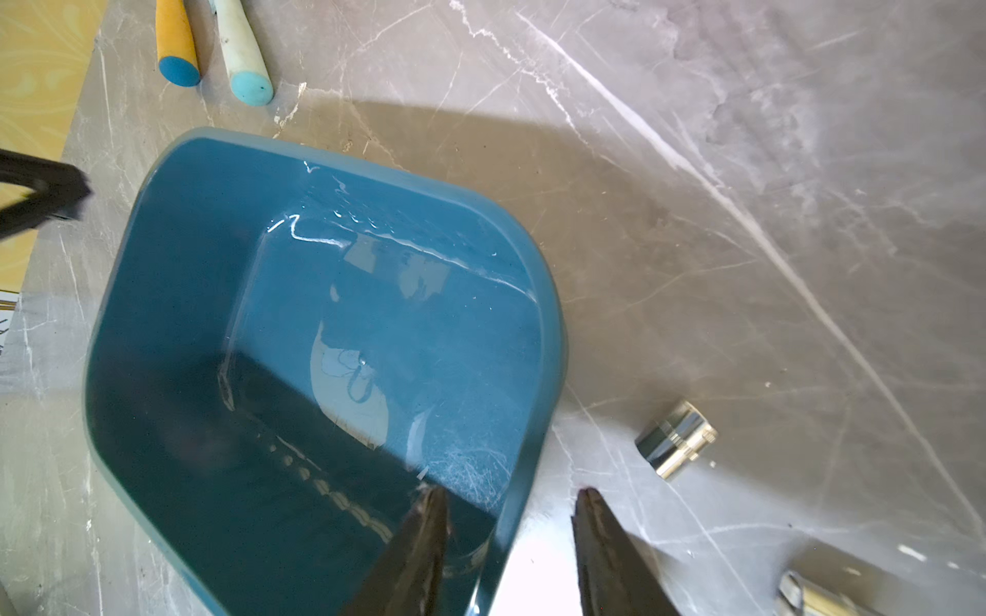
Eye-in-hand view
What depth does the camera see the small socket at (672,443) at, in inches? 4.9 in
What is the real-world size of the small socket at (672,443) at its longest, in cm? 2.5 cm
